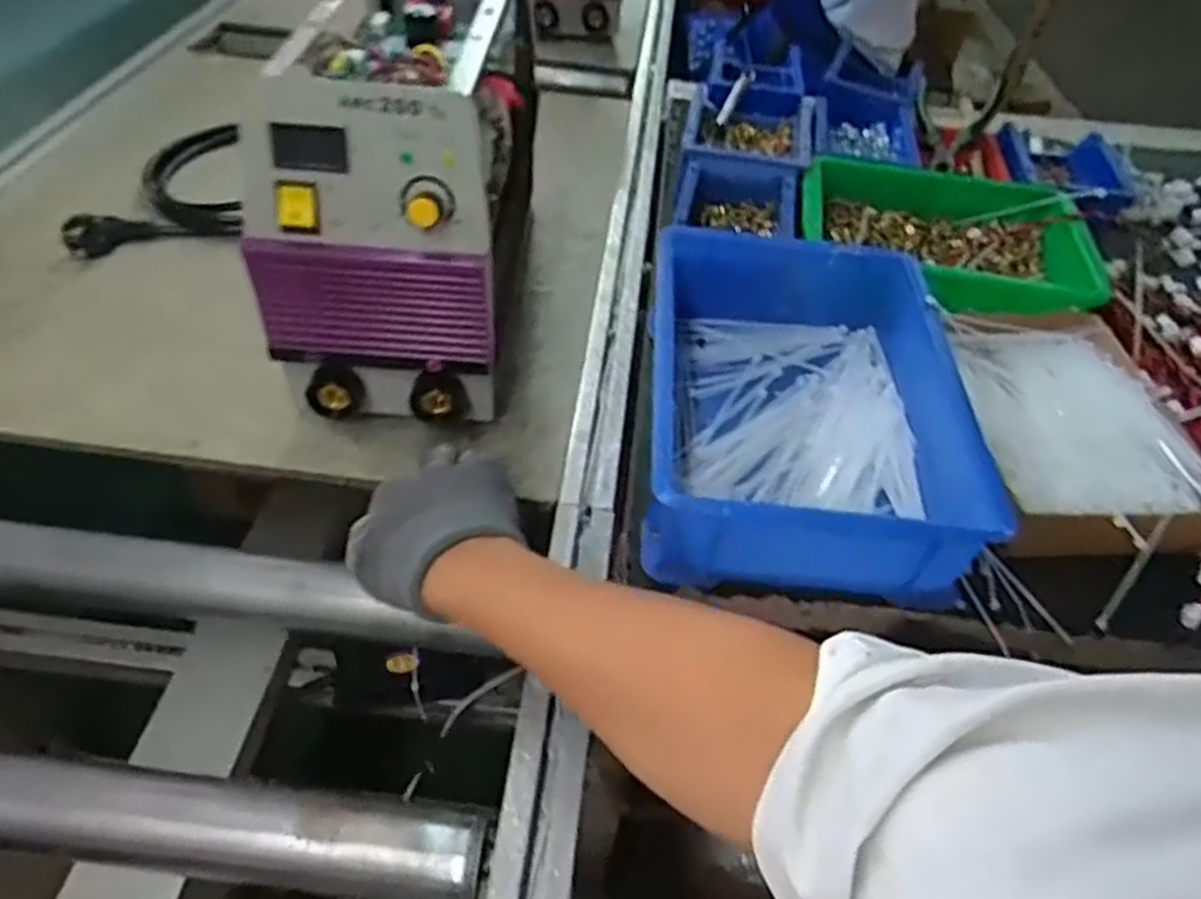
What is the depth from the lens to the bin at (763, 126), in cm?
85.2
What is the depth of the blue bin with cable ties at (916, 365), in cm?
59.0
